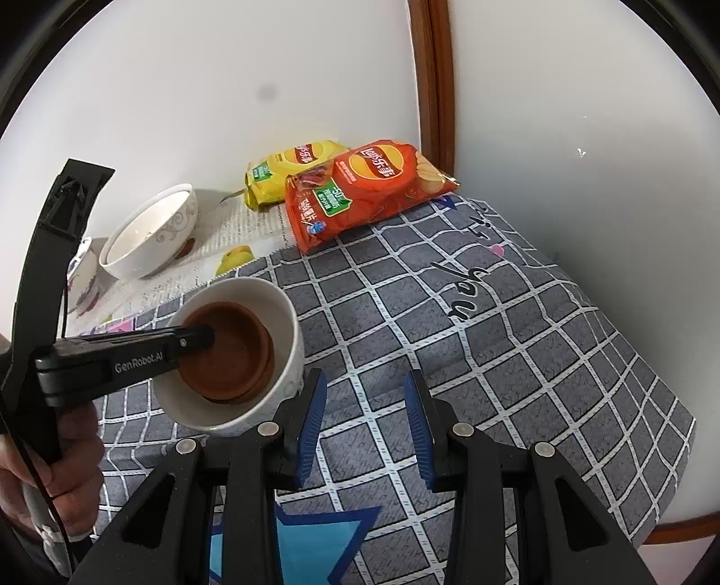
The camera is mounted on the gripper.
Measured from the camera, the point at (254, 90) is 33.0 cm away.
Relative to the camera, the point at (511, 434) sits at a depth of 15.9 cm.
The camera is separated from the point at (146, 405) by 20.3 cm.
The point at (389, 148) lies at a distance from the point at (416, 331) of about 23.4 cm.
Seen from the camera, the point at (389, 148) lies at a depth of 30.0 cm.
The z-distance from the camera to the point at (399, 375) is 19.0 cm.
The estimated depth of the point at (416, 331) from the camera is 20.3 cm.
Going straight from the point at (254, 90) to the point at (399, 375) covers 48.1 cm.
